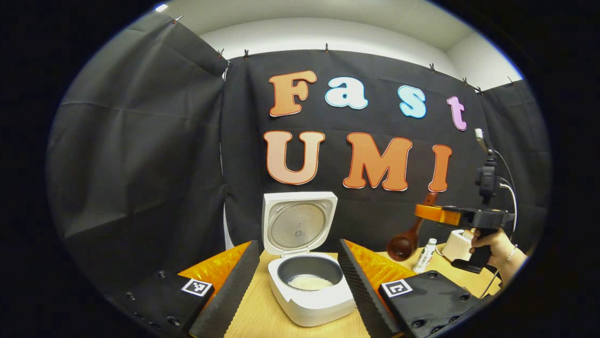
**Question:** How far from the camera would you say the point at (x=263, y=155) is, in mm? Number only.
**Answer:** 911

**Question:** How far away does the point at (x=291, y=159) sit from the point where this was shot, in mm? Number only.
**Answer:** 874

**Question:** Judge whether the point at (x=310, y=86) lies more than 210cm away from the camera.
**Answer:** No.

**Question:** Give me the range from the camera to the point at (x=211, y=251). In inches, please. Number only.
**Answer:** 29.3

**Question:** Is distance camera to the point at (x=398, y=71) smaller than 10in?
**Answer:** No.

